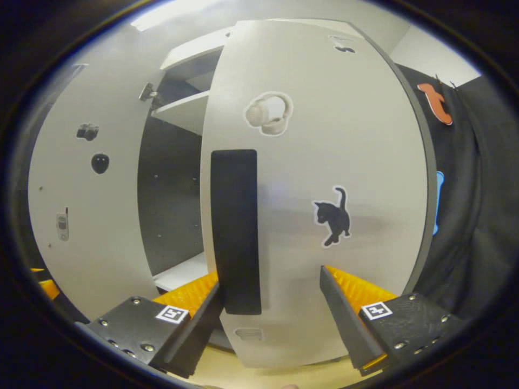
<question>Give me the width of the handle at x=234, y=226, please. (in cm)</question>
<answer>3.1 cm</answer>
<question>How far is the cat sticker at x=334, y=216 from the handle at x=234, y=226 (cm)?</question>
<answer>8.7 cm</answer>
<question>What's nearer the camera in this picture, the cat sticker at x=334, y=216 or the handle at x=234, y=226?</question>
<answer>the handle</answer>
